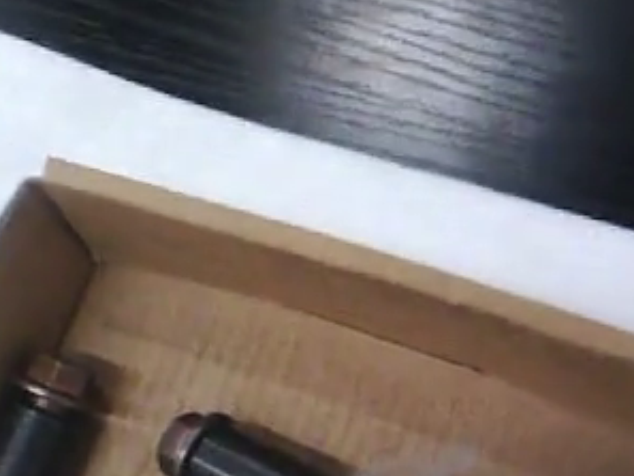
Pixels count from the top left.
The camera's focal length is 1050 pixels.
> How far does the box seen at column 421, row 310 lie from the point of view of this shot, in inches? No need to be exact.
approx. 8in
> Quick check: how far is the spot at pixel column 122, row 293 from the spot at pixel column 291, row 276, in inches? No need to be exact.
approx. 2in
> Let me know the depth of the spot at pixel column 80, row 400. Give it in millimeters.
approx. 231mm
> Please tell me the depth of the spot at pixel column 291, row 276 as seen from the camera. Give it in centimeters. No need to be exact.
approx. 22cm
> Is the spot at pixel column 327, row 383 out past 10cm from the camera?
yep
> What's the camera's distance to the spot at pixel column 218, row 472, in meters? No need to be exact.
approx. 0.22m
